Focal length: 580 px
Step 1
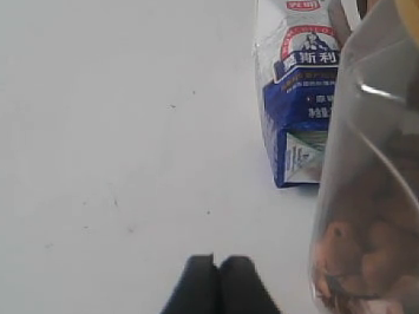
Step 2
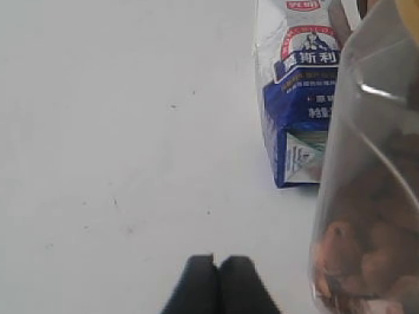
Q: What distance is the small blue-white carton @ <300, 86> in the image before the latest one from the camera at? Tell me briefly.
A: I'd say 10 inches.
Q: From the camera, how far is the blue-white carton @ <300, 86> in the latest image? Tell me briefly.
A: It's roughly 10 inches from the lens.
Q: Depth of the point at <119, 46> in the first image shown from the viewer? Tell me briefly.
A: About 14 inches from the camera.
